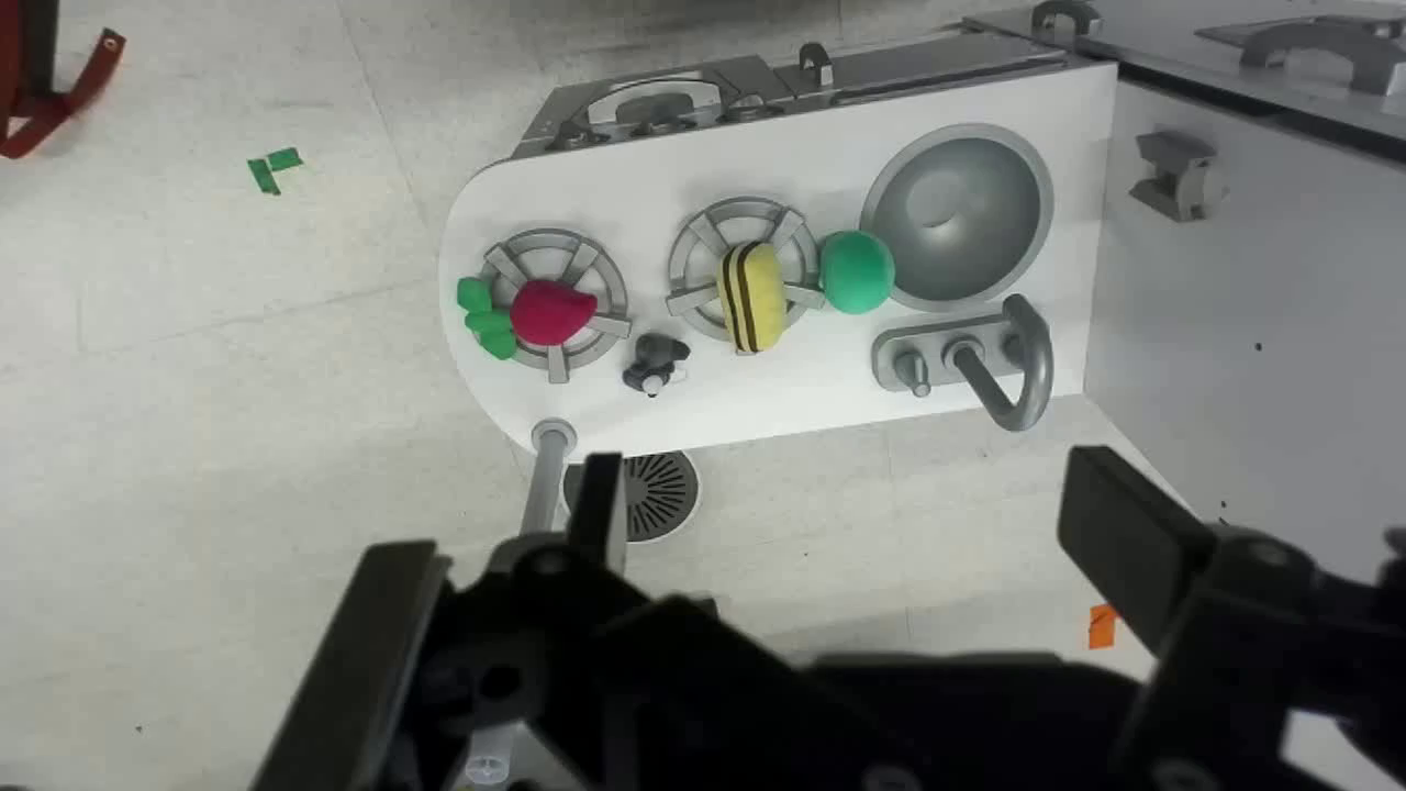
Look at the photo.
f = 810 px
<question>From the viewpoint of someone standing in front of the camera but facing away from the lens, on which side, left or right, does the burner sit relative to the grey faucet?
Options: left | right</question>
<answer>left</answer>
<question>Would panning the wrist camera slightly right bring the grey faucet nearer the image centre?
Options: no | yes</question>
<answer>yes</answer>
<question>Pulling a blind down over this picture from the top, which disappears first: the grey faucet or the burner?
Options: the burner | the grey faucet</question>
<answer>the burner</answer>
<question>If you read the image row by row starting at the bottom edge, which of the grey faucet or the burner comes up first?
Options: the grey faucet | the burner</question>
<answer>the grey faucet</answer>
